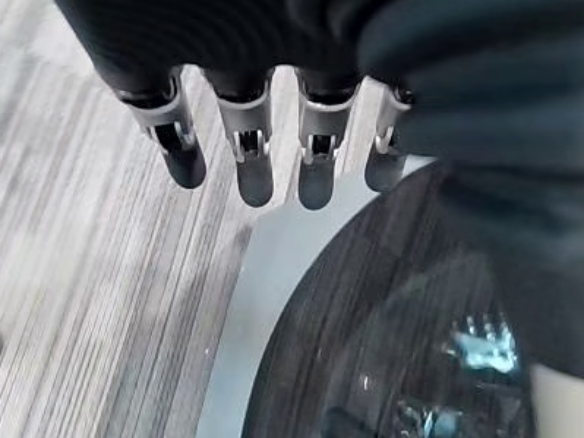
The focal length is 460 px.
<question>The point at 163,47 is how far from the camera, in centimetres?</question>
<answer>About 8.4 centimetres from the camera.</answer>
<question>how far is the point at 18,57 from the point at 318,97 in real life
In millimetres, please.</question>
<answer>Looks like 591 millimetres.</answer>
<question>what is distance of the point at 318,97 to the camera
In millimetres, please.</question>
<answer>Approximately 122 millimetres.</answer>
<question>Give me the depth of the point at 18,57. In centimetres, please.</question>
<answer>Roughly 57.6 centimetres from the viewpoint.</answer>
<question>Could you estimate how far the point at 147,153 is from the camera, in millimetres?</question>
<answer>635 millimetres from the camera.</answer>
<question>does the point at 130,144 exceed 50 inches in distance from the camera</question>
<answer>nope</answer>
